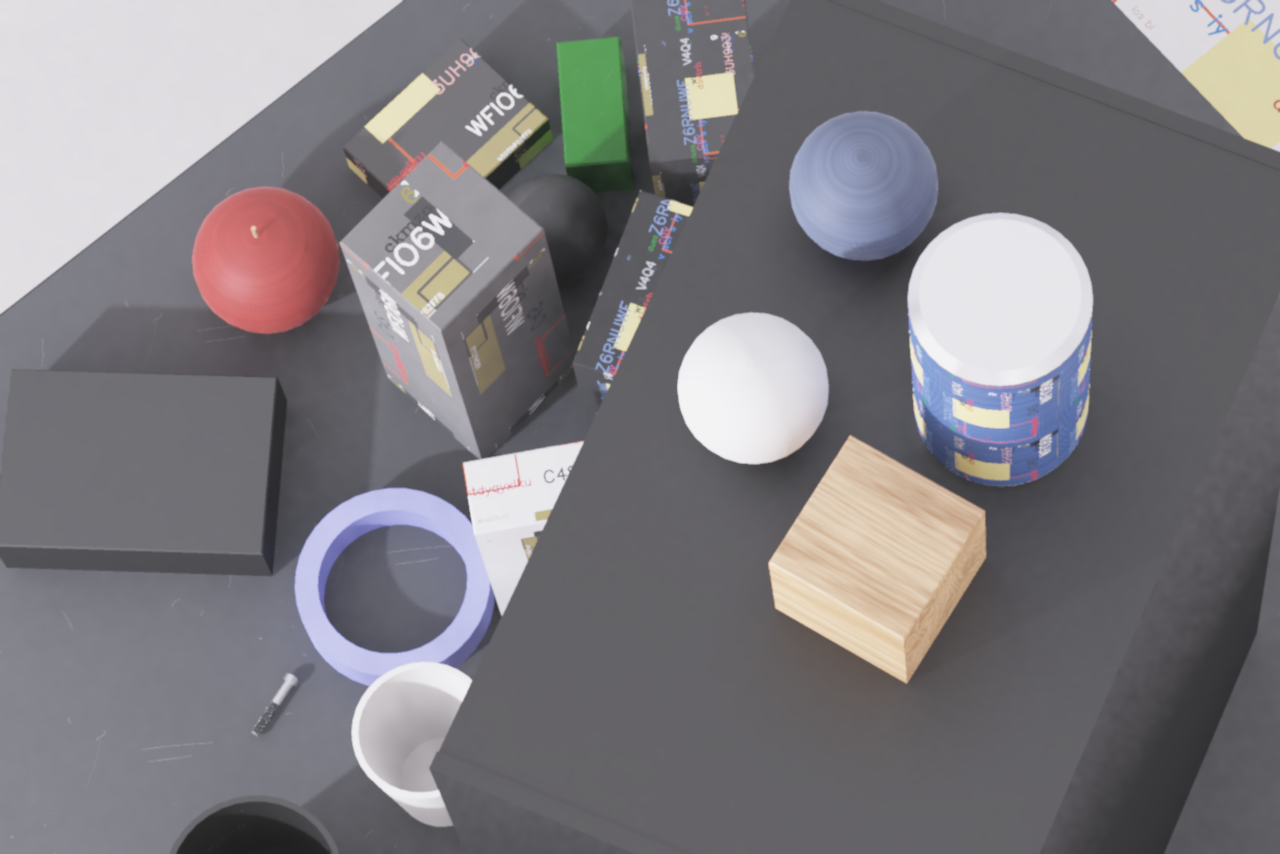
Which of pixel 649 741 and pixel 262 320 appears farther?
pixel 262 320

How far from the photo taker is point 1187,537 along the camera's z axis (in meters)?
1.92

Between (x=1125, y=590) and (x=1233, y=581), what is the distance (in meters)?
0.36

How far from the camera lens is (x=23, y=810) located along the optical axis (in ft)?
8.20

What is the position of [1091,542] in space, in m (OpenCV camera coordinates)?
(0.170, 0.044, 1.870)

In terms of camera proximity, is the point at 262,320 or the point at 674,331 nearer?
the point at 674,331

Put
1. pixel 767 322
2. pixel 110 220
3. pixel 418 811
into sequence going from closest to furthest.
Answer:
1. pixel 767 322
2. pixel 418 811
3. pixel 110 220

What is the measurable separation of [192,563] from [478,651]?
0.499 feet

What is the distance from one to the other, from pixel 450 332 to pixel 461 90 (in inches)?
9.69

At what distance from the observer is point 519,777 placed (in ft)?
6.09

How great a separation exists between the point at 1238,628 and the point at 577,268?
406 millimetres

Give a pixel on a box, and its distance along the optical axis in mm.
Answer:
(461, 300), 2362 mm

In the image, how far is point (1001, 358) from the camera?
1.77m

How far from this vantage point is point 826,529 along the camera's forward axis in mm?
1818

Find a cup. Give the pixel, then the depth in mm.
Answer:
(408, 733), 2471 mm

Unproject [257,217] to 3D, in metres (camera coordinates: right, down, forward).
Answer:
(-0.194, -0.106, 2.520)

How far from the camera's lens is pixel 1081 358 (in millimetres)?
1791

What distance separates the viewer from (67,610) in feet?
8.30

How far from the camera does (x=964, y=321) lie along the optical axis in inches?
69.78
